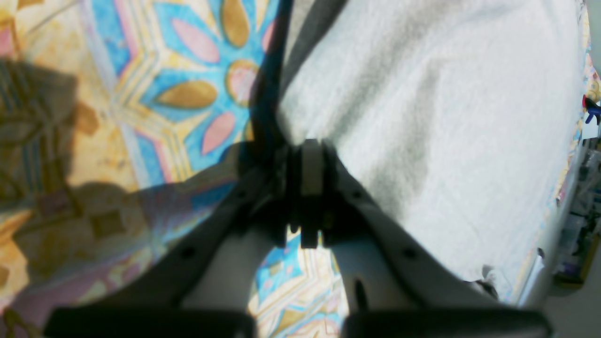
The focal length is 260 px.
camera to the T-shirt at x=446, y=117 distance pls
[millimetres] Digits only.
192
Is the camera more than 200 millimetres away from the spot at pixel x=65, y=211? (yes/no)
no
Would you say the tablecloth at x=164, y=93 sits under 60 millimetres away from the camera? (yes/no)
no
I'd like the distance from the camera to the spot at pixel x=303, y=155. [millimetres] Digits only.
104
